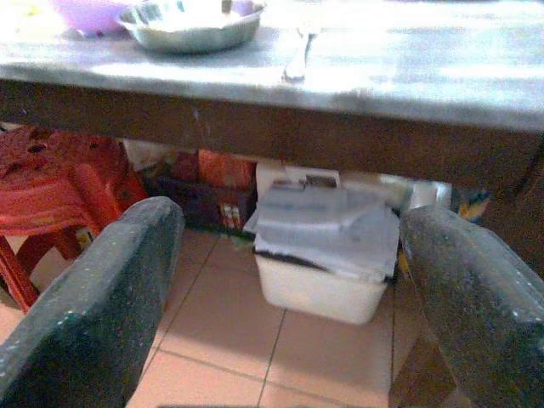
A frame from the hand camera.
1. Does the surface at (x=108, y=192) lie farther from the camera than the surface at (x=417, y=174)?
Yes.
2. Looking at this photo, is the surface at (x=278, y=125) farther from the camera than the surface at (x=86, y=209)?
No.
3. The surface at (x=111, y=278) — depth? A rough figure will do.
62 mm.
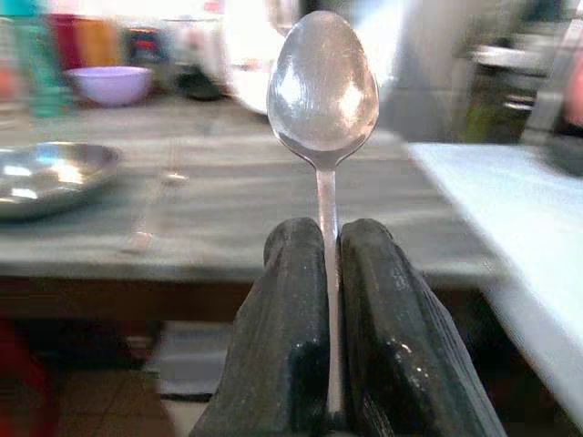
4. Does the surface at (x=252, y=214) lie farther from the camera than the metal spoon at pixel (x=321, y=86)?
Yes.
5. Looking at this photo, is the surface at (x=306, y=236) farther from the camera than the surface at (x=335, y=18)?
No.
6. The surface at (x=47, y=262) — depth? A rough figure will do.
278 mm.
